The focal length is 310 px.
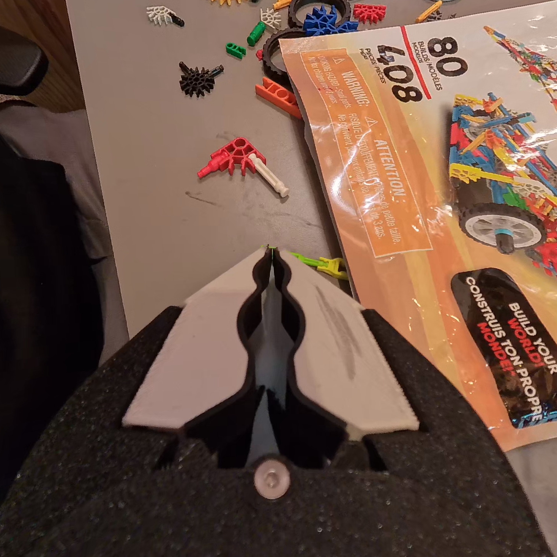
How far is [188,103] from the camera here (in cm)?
20.4

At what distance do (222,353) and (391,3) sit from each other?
285 millimetres

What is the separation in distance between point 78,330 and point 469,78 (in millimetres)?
329

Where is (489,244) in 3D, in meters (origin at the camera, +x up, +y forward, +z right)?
(0.017, 0.159, 0.108)

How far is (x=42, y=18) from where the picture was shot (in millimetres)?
579

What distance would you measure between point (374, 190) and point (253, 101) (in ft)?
0.354

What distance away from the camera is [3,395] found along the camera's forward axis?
6.89 inches

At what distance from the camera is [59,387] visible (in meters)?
0.213

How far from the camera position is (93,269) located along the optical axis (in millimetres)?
279

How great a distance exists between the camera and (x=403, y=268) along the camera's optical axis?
14.5cm

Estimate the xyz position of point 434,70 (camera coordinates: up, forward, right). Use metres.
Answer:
(0.133, 0.200, 0.099)

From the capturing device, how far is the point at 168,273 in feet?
0.546

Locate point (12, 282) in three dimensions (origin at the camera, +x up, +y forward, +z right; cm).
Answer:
(-0.3, 19.2, -16.9)

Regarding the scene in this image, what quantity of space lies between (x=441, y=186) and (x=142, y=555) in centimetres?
19.0

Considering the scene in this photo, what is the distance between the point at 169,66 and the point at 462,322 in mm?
243

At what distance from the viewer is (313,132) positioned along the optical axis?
16.7cm

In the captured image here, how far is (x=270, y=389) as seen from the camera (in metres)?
0.146
